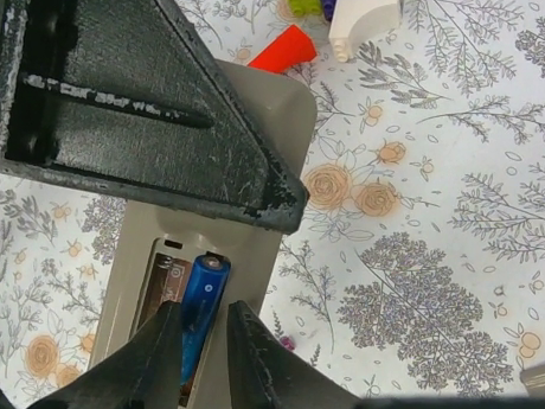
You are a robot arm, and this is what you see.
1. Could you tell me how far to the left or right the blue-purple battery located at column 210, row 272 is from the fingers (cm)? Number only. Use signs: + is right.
0.2
